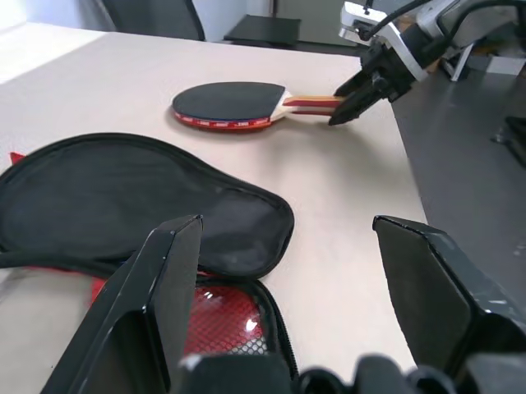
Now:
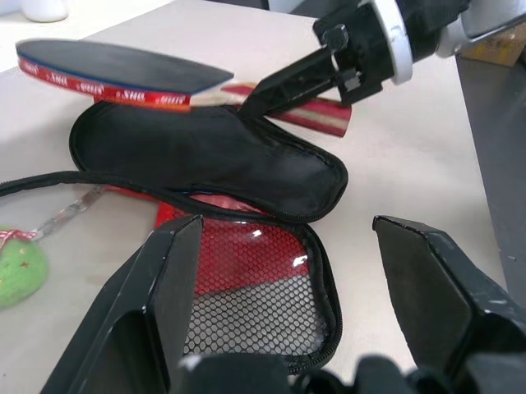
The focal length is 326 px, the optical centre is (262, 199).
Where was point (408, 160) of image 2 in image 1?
[351, 191]
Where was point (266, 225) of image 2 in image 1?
[214, 286]
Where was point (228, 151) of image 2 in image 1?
[168, 204]
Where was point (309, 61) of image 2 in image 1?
moved
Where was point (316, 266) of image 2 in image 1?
[271, 326]
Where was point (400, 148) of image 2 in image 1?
[343, 180]
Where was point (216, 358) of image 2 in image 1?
on the gripper
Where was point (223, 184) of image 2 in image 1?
hidden
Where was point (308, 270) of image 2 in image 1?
[262, 331]
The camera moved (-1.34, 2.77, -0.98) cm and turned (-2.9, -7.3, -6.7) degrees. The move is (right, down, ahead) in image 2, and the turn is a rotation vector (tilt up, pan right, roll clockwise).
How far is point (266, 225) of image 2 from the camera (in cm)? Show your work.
In image 1: (214, 286)
Lens distortion: small
With the camera's turn undone = (214, 286) rotated by (2.9, 7.3, 6.7) degrees = (248, 264)
Shift in y = 264 − 225 = 39 px
Pixels from centre = 264 − 199 = 65 px
Depth = (focal length × move down − pixels from centre × move ahead) ÷ shift = (326 × 2.77 − 65 × (-0.98)) ÷ 39 = (903.02 − (-63.7)) ÷ 39 = 966.72 ÷ 39 = 24.8 cm
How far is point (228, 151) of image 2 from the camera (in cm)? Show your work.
In image 1: (168, 204)
Lens distortion: small
With the camera's turn undone = (168, 204) rotated by (2.9, 7.3, 6.7) degrees = (212, 179)
Shift in y = 179 − 151 = 28 px
Pixels from centre = 179 − 199 = -20 px
Depth = (focal length × move down − pixels from centre × move ahead) ÷ shift = (326 × 2.77 − (-20) × (-0.98)) ÷ 28 = (903.02 − 19.6) ÷ 28 = 883.42 ÷ 28 = 31.6 cm
